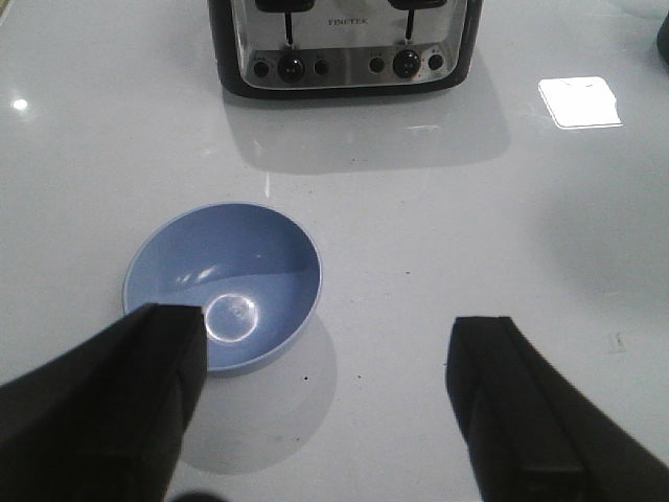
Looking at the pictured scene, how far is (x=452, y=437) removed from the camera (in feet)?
1.124

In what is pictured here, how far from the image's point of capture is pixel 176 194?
476 mm

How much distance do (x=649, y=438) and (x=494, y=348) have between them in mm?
323

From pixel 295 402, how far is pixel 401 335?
0.093 meters

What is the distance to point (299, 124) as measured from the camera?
0.533m

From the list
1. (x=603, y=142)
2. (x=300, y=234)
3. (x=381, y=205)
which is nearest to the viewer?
(x=300, y=234)

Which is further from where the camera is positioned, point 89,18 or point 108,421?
point 89,18

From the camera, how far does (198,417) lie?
1.152 ft

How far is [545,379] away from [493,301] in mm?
329

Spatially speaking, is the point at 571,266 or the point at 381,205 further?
the point at 381,205

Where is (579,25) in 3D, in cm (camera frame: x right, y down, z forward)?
(30.3, -25.1, 64.2)

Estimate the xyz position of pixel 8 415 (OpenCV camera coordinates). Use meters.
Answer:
(-0.044, 0.026, 0.070)

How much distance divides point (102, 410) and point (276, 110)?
0.492 m

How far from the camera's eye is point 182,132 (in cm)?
52.7

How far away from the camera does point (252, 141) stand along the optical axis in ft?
1.700

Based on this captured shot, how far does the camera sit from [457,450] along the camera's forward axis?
33.7 centimetres

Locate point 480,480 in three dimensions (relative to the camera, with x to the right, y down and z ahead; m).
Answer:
(0.025, 0.043, 0.089)

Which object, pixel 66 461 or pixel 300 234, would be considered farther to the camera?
pixel 300 234

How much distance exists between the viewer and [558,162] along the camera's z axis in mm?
497

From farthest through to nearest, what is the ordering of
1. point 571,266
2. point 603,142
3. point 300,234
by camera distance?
point 603,142 > point 571,266 > point 300,234

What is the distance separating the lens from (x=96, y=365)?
3.29 inches

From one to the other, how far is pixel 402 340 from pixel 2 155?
42.5cm

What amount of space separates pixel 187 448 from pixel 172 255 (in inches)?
5.37
